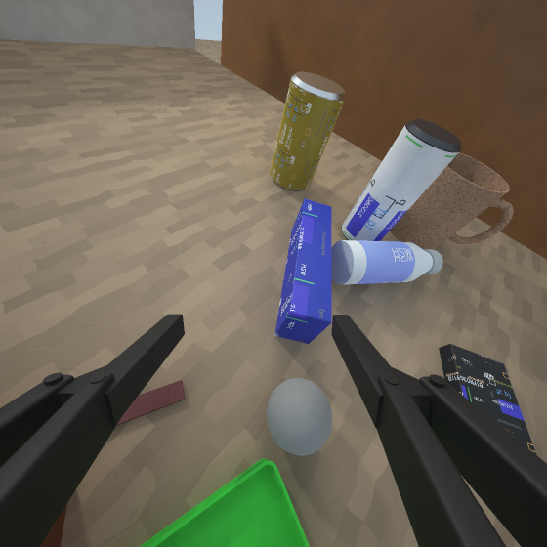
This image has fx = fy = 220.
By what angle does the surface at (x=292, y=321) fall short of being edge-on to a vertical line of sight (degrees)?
0 degrees.
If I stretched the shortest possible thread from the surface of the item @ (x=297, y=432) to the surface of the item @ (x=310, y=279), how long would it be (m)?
0.035 metres.
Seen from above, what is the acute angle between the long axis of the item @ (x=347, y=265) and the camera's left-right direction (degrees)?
10 degrees.
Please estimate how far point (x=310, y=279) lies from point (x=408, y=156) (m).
0.146 metres.
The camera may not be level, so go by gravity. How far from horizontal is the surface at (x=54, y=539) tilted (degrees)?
90 degrees.
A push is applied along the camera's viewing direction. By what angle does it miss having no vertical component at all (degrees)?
52 degrees.
